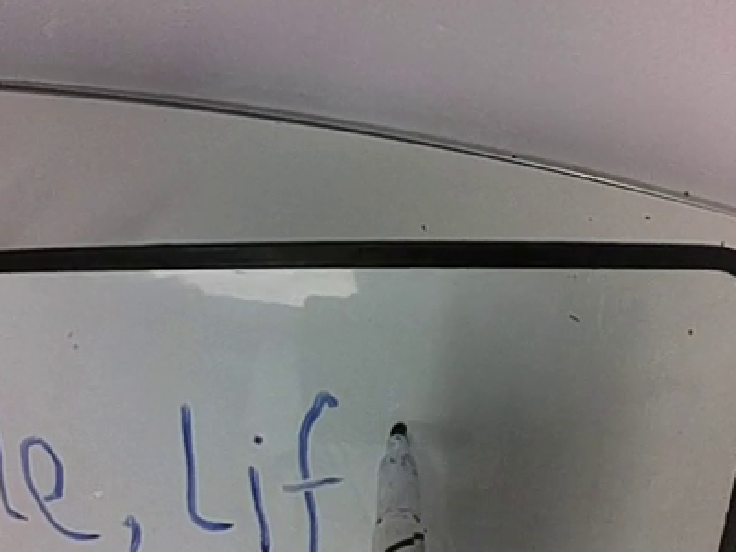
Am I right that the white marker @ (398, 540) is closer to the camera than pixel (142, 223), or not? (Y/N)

Y

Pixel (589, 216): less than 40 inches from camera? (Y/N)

Y

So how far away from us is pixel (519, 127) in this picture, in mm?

Around 528 millimeters

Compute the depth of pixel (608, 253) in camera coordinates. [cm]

Around 13.5 centimeters

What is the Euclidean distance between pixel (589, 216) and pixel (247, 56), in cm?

Around 35.0 centimeters

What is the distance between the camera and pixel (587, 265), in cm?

Around 13.6 centimeters

